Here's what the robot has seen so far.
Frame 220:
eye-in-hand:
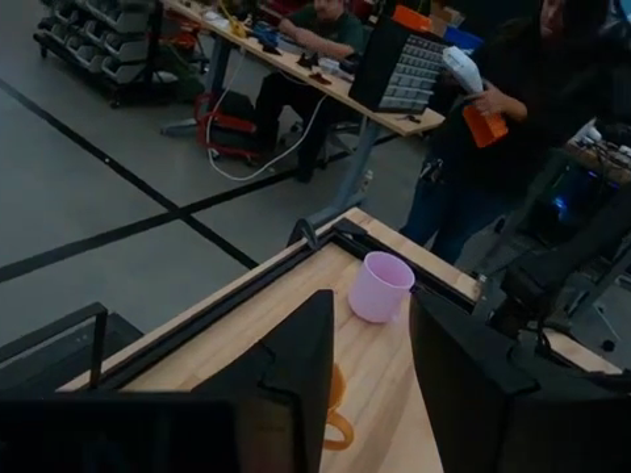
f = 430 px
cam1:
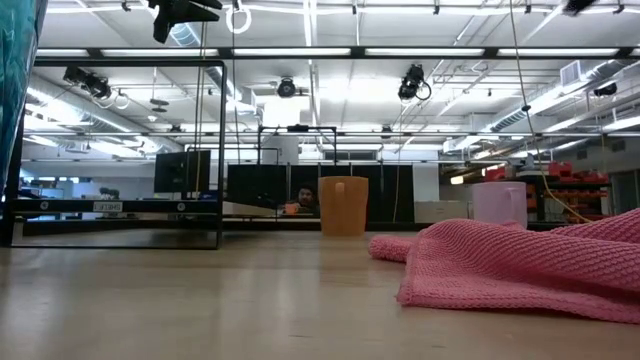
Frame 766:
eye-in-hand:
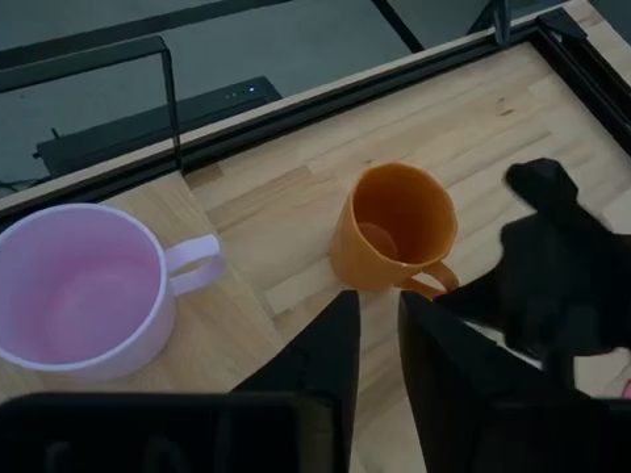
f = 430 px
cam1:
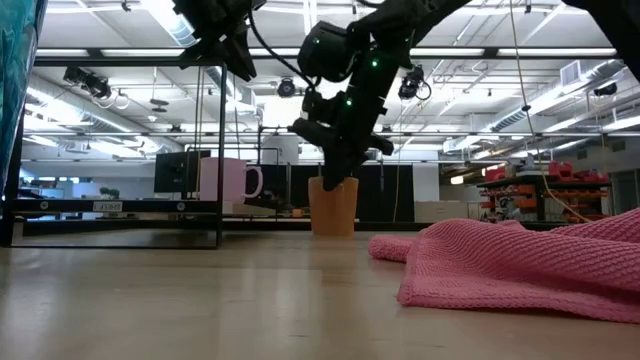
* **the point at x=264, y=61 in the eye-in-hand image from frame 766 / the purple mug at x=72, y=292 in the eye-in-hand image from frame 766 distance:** 1.6m
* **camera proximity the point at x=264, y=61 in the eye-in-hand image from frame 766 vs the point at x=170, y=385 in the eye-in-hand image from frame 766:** the point at x=170, y=385 in the eye-in-hand image from frame 766
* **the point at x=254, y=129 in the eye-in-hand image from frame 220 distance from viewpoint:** 3.3m
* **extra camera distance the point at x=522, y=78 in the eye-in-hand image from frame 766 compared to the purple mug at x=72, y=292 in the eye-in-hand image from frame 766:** 0.3m
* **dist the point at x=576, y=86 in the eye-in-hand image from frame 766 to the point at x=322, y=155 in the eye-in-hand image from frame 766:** 0.4m
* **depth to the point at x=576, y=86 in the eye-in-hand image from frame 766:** 0.6m
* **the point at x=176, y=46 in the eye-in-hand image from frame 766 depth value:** 1.7m
